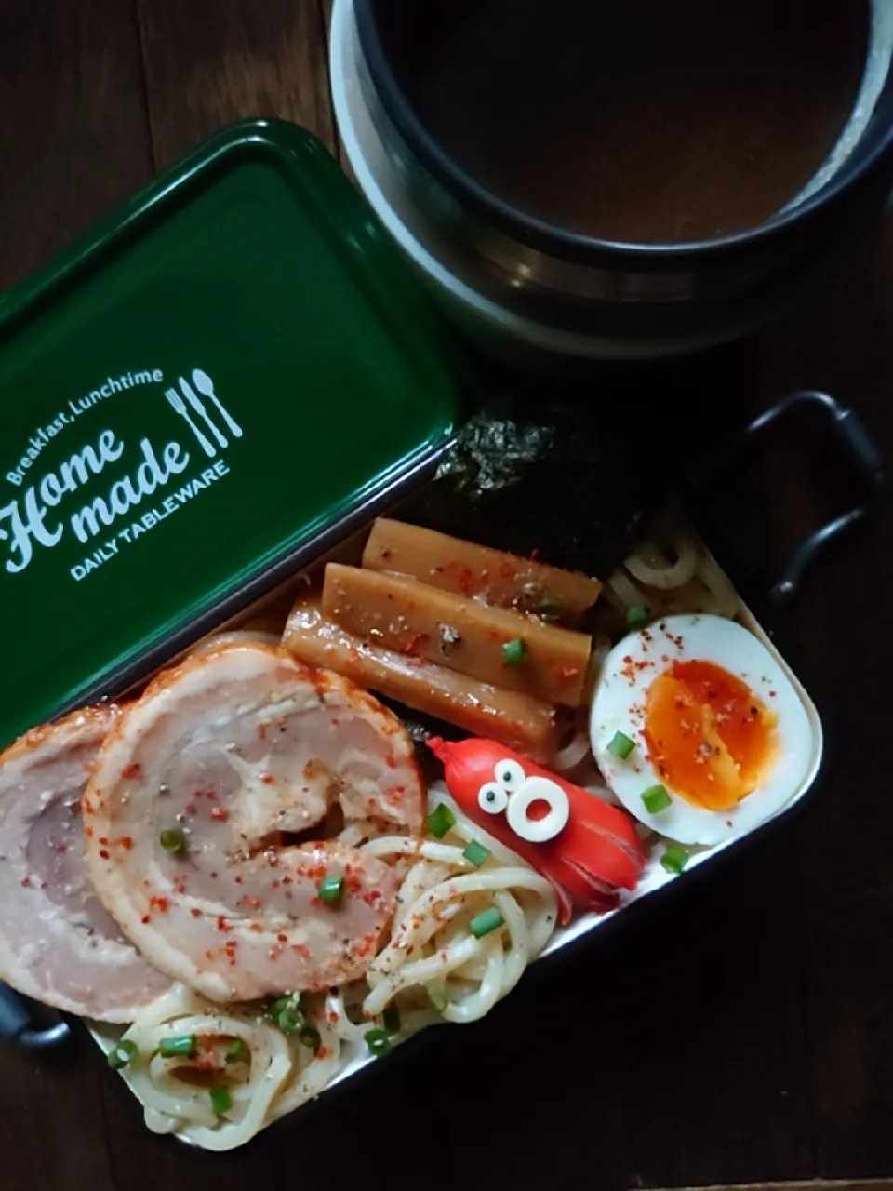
approx. length of the bento box handle near [851, 454]: 45 mm
the rolled pork chashu slice near [233, 819]_width: 72 mm
the soft-boiled egg half span across: 43 mm
distance from camera to the rolled pork chashu slice near [233, 819]: 392 mm
